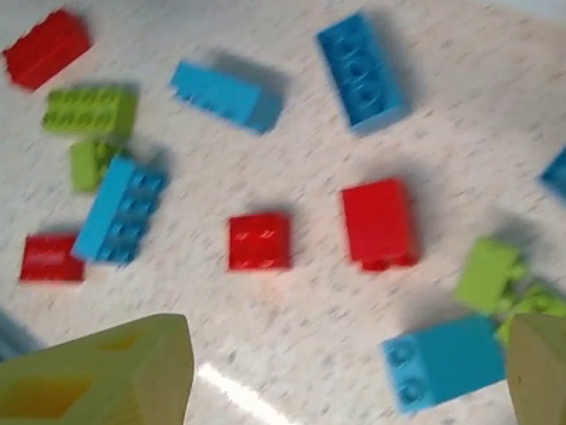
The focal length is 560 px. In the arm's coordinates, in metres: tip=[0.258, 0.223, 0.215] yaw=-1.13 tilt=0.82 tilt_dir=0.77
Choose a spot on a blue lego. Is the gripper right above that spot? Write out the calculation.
Blue lego: pixel (445, 361)
Where the gripper would land: (477, 319)
Error right in the picture ≈ -0.014 m
Error up in the picture ≈ -0.018 m
Picture right, in the arm's axes = (cos(yaw), sin(yaw)) = (cos(-1.13), sin(-1.13)) = (0.427, -0.904)
Picture up, in the arm's axes = (-sin(yaw), cos(yaw)) = (0.904, 0.427)
Move = error right * picture right + error up * picture up = -0.014 * (0.427, -0.904) + (-0.018) * (0.904, 0.427) = (-0.022, 0.005) m
Target = tip + move = (0.258, 0.223) + (-0.022, 0.005) = (0.236, 0.228) m
Length of the move = sqrt((-0.022)^2 + 0.005^2) = 0.023 m
Lined up (within 0.02 m)? 0.023 >= 0.02, so no
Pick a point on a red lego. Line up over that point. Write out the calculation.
Red lego: pixel (378, 222)
Where the gripper would land: (477, 319)
Error right in the picture ≈ -0.042 m
Error up in the picture ≈ 0.046 m
Picture right, in the arm's axes = (cos(yaw), sin(yaw)) = (cos(-1.13), sin(-1.13)) = (0.427, -0.904)
Picture up, in the arm's axes = (-sin(yaw), cos(yaw)) = (0.904, 0.427)
Move = error right * picture right + error up * picture up = -0.042 * (0.427, -0.904) + 0.046 * (0.904, 0.427) = (0.024, 0.058) m
Target = tip + move = (0.258, 0.223) + (0.024, 0.058) = (0.282, 0.281) m
Length of the move = sqrt(0.024^2 + 0.058^2) = 0.063 m
Lined up before the move (within 0.02 m)? 0.063 >= 0.02, so no
